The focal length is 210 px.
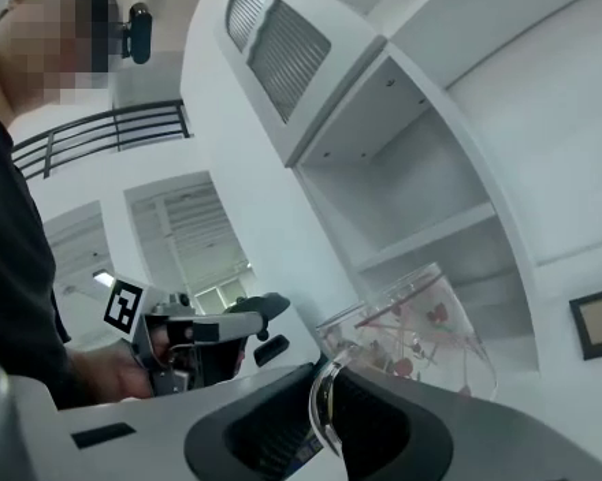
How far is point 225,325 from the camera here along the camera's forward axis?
0.204m

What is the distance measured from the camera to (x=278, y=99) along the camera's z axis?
0.406m

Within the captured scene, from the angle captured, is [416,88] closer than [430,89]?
No

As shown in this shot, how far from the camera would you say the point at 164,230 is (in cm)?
253.6

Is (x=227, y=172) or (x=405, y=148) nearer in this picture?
(x=405, y=148)

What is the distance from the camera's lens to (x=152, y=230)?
94.26 inches

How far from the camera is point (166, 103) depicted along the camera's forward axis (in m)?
2.174

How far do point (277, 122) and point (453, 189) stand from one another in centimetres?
41.2

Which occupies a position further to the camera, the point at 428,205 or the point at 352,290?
the point at 352,290

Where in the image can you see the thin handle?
[320, 403]

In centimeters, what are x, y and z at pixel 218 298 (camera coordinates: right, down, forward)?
(-248.5, 167.1, 586.0)

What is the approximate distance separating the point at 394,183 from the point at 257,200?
2.905 ft

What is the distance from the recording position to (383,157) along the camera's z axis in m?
0.511

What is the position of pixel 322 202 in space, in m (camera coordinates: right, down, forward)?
(0.042, -0.076, 0.418)

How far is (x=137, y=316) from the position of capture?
0.188 m

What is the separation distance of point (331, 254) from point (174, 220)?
8.145ft

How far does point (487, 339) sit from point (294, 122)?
55.4 cm

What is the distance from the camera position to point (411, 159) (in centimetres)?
45.6
